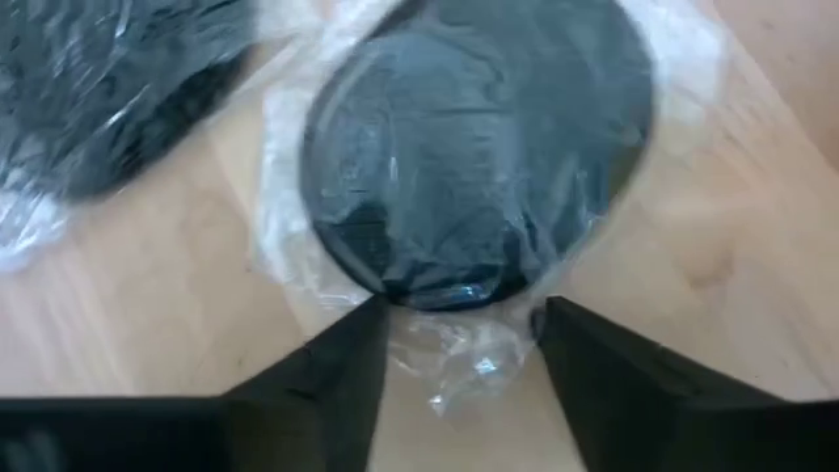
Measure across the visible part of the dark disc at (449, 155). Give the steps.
True size: about 7.6 cm
Edges: (302, 155), (640, 155)
Size in pixels = 640 - 302 = 338 px
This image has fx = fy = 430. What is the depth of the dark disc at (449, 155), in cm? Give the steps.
Depth = focal length * true size / size in pixels = 430 * 7.6 / 338 = 9.7 cm
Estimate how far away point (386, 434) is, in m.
0.088
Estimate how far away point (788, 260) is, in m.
0.078
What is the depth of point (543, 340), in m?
0.089
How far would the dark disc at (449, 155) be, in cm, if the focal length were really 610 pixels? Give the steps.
Depth = focal length * true size / size in pixels = 610 * 7.6 / 338 = 13.7 cm
